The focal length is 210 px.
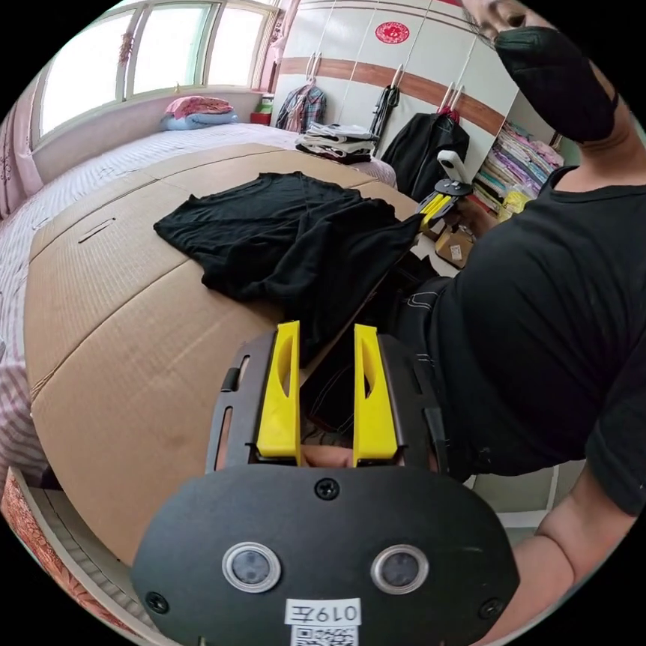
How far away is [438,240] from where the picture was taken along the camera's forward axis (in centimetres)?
197.3

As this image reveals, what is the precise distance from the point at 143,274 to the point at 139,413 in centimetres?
22.5

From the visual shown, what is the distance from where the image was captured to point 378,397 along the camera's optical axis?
0.079m

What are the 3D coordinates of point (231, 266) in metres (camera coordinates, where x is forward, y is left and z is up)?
(0.289, 0.135, 0.084)

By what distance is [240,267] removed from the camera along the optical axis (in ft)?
0.971

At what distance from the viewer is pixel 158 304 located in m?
0.245

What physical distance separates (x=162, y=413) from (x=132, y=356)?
0.288 ft

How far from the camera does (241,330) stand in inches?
10.19

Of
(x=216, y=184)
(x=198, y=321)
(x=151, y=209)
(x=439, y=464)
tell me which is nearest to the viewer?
(x=439, y=464)

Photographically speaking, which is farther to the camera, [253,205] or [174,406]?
[253,205]

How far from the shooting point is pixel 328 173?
696mm

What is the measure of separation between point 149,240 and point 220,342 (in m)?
0.297

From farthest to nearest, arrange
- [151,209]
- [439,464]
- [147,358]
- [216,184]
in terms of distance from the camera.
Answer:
[216,184]
[151,209]
[147,358]
[439,464]

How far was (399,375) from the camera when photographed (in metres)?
0.087

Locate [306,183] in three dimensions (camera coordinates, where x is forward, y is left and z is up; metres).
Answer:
(0.552, 0.049, 0.419)

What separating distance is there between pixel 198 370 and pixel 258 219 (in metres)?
0.317

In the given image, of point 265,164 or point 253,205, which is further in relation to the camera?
point 265,164

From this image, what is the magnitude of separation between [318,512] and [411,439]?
0.040m

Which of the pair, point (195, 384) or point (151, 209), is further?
point (151, 209)

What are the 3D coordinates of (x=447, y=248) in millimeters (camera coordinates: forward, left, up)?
(1848, -1266, 756)

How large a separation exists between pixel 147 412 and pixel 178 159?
1038 millimetres

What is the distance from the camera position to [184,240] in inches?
11.96

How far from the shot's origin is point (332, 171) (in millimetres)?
720
